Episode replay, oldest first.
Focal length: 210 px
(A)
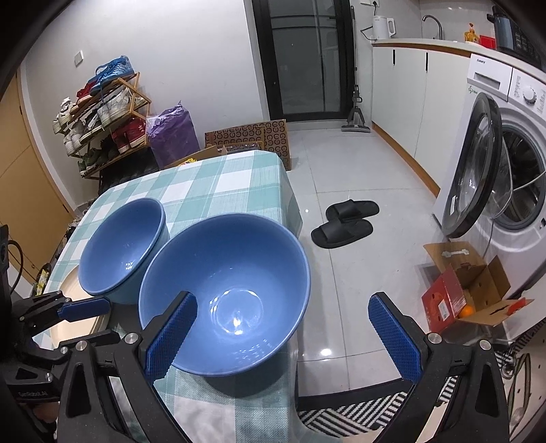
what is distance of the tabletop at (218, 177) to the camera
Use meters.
0.459 m

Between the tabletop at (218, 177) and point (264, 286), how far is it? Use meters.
0.321 m

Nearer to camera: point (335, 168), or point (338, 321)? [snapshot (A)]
Point (338, 321)

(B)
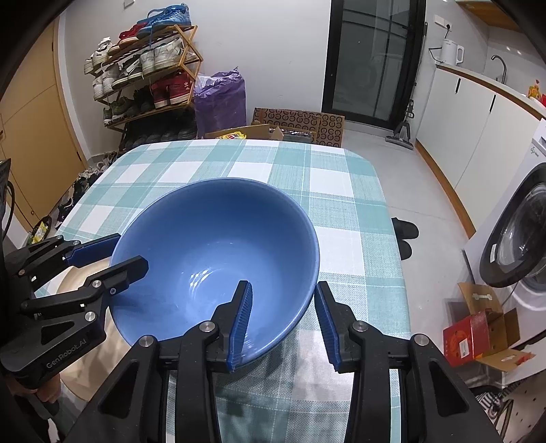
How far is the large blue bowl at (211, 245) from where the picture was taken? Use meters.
0.213 m

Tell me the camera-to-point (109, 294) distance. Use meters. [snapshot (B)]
0.102 m

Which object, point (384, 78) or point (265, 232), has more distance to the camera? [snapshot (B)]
Point (384, 78)

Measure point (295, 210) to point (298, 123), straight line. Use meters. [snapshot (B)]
1.012 m

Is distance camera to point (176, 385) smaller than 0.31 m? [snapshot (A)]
Yep

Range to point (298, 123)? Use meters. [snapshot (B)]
0.994 m

